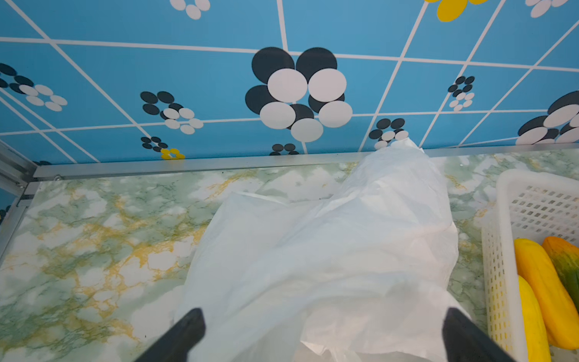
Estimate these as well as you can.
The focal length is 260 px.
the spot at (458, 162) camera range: 43.1 centimeters
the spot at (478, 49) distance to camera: 30.9 centimeters
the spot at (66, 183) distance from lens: 44.9 centimeters
